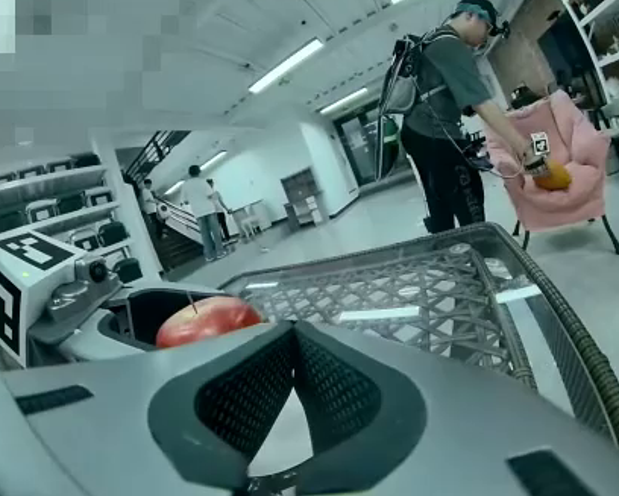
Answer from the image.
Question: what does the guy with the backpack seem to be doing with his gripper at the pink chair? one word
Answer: Grasping

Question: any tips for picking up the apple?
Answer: Grip it gently around its sides so it doesn't bruise or roll away.

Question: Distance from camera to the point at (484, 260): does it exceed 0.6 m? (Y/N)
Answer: N

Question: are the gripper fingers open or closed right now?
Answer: The fingertips are touching, so the gripper looks closed.

